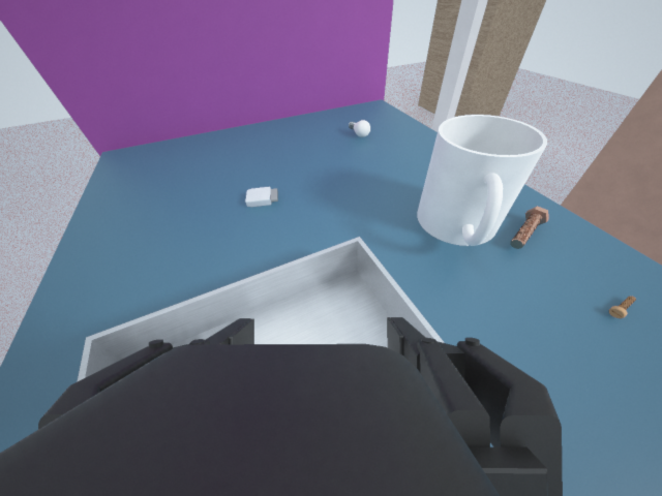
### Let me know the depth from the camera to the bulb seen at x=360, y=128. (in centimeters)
About 44.3 cm

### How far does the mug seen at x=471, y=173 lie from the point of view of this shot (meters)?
About 0.219 m

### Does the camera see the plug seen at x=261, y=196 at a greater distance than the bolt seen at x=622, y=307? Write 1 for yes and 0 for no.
1

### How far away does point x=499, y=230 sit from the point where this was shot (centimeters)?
About 28.7 cm

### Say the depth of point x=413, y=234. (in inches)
About 11.4 in

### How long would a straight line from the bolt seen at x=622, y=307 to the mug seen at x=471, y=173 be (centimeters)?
About 16.3 cm

